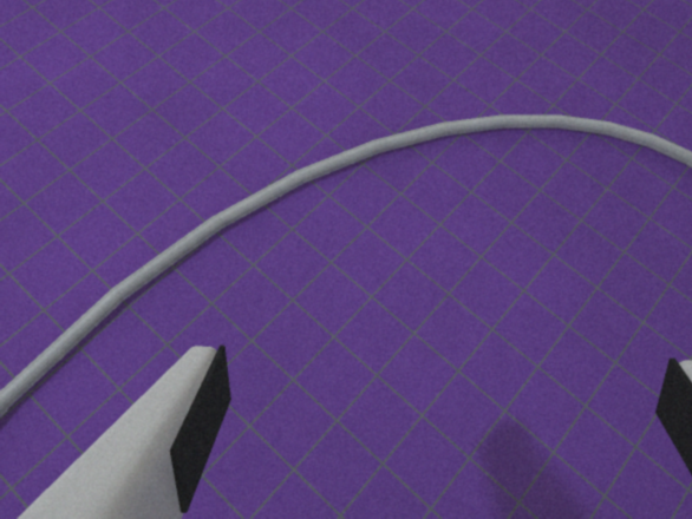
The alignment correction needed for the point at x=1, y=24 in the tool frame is 189 millimetres left and 48 millimetres up.
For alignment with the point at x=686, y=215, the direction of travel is right.
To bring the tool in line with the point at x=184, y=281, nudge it left.
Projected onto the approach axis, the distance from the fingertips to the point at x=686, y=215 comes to 144 millimetres.
